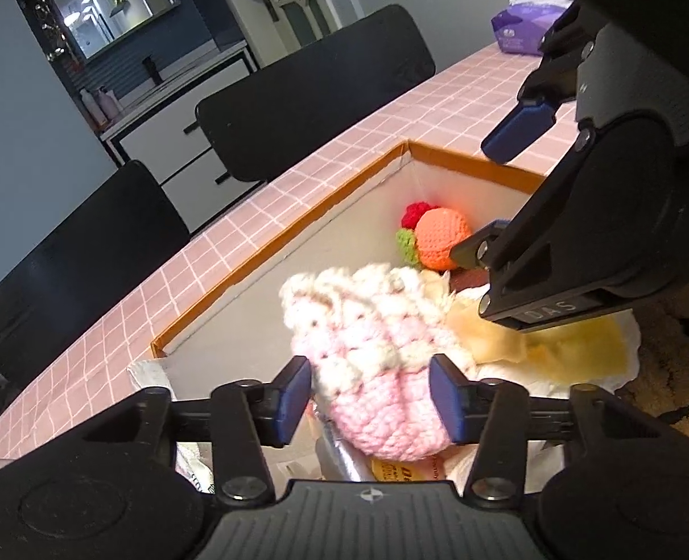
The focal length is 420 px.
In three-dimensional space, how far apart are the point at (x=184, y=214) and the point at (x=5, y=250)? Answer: 0.88 meters.
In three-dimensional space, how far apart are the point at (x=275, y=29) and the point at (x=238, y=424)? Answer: 1.95 meters.
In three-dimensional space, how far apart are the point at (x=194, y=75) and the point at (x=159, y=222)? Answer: 1.40 meters.
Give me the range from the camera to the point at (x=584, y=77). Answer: 0.10 meters.
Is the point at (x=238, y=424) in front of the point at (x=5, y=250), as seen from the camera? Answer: Yes.
